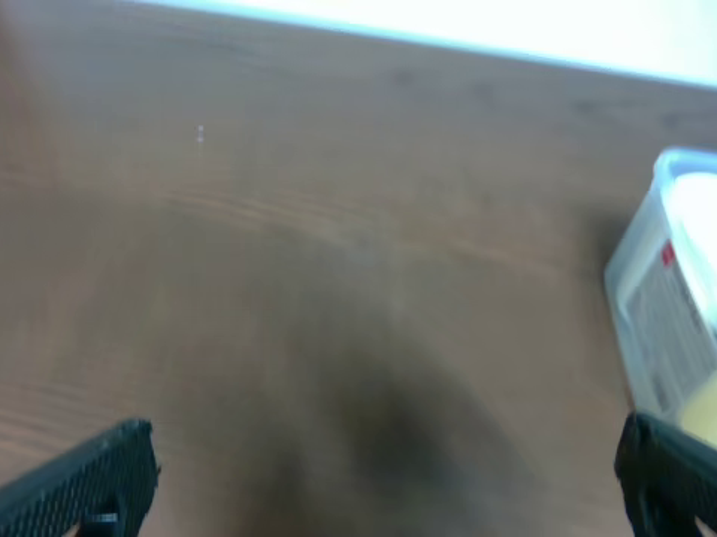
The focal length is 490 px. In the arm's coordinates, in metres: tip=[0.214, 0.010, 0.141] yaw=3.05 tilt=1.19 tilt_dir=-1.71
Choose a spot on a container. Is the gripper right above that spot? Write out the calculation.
Container: pixel (687, 305)
Where the gripper would land: below the image
Gap right in the image ~ 0.155 m
Gap up in the image ~ 0.100 m
Image right, in the arm's axes = (cos(yaw), sin(yaw)) = (cos(3.05), sin(3.05)) = (-0.996, 0.091)
Image up, in the arm's axes = (-sin(yaw), cos(yaw)) = (-0.091, -0.996)
Move = gap right * image right + gap up * image up = 0.155 * (-0.996, 0.091) + 0.100 * (-0.091, -0.996) = (-0.163, -0.085) m
Goal = tip + move = (0.214, 0.010) + (-0.163, -0.085) = (0.051, -0.075) m
Distance to move = sqrt((-0.163)**2 + (-0.085)**2) = 0.184 m
Lined up (within 0.02 m)? 0.184 >= 0.02, so no
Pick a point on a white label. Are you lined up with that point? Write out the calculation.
White label: pixel (677, 340)
Where the gripper would land: below the image
Gap right in the image ~ 0.156 m
Gap up in the image ~ 0.092 m
Image right, in the arm's axes = (cos(yaw), sin(yaw)) = (cos(3.05), sin(3.05)) = (-0.996, 0.091)
Image up, in the arm's axes = (-sin(yaw), cos(yaw)) = (-0.091, -0.996)
Move = gap right * image right + gap up * image up = 0.156 * (-0.996, 0.091) + 0.092 * (-0.091, -0.996) = (-0.164, -0.077) m
Goal = tip + move = (0.214, 0.010) + (-0.164, -0.077) = (0.050, -0.067) m
Distance to move = sqrt((-0.164)**2 + (-0.077)**2) = 0.181 m
Lined up (within 0.02 m)? 0.181 >= 0.02, so no
